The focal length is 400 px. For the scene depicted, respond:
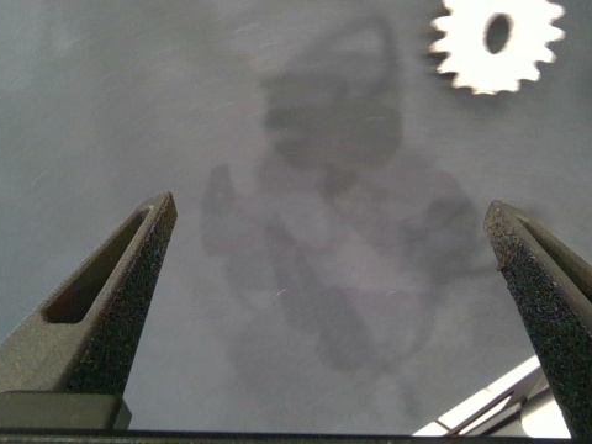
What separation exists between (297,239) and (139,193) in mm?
80

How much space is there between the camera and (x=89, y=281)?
0.291 ft

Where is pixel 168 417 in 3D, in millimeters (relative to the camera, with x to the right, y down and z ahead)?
(-76, 117, 237)

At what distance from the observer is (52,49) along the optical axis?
0.173 metres

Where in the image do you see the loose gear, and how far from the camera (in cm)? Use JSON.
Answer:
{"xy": [498, 40], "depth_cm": 16.4}

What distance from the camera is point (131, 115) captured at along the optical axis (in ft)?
0.595

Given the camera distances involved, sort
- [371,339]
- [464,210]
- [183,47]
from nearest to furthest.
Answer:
[183,47], [464,210], [371,339]

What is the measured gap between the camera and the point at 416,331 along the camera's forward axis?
0.216 meters

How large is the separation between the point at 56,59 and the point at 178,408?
19.4 cm

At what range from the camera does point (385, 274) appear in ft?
0.675

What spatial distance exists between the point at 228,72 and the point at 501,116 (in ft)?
0.406

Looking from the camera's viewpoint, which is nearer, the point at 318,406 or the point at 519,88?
the point at 519,88

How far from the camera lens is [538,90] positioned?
0.176 m

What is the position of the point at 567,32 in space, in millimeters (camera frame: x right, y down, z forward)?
(115, -80, 168)

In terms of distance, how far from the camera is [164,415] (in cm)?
23.7

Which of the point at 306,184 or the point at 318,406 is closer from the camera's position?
the point at 306,184

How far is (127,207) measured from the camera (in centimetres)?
19.5

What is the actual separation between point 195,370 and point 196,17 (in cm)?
18.1
